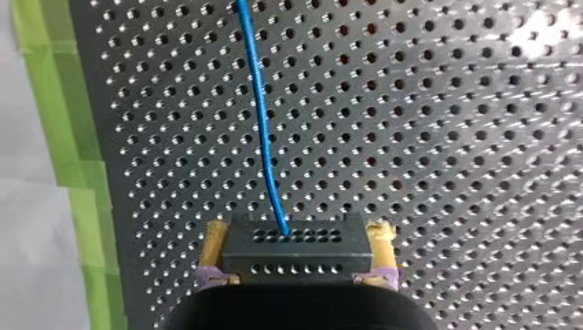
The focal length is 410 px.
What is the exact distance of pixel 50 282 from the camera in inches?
16.82

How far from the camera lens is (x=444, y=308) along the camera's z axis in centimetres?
36.3

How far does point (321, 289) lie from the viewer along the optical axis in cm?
7.9

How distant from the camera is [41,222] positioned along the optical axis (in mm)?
401

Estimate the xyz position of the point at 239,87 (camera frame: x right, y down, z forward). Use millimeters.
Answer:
(-42, -71, 329)

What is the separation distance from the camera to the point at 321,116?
329 millimetres

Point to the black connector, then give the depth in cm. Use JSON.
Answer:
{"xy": [296, 259], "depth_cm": 11.6}

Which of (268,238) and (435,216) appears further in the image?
(435,216)

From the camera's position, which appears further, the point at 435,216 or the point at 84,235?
the point at 84,235

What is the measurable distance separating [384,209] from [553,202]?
0.127 meters

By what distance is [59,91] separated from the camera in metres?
0.352

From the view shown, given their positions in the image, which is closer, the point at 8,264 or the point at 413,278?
the point at 413,278

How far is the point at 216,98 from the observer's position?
333 mm

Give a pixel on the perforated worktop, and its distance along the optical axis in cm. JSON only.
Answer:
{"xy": [446, 138], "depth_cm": 31.7}

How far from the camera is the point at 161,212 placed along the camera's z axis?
0.374 meters

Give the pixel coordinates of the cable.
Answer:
(264, 138)

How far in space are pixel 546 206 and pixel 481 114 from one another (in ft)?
0.297

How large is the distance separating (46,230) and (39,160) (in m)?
0.073

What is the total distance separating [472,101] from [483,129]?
24 mm

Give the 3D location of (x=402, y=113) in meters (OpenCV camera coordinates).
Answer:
(0.084, -0.048, 0.318)
